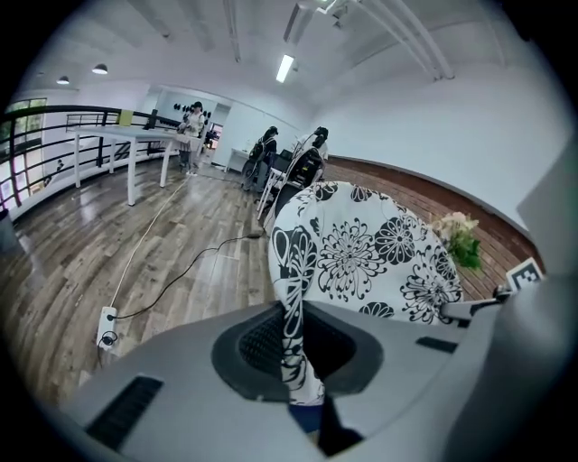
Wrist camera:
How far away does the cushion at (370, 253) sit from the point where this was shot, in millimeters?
181 mm.
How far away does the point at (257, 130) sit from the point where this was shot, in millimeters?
3510 mm.
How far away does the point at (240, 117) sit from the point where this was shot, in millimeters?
3227 mm.
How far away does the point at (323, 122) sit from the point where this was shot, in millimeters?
2840 mm.
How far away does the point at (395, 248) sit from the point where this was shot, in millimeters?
178 mm.
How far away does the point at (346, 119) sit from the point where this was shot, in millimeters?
2029 mm.
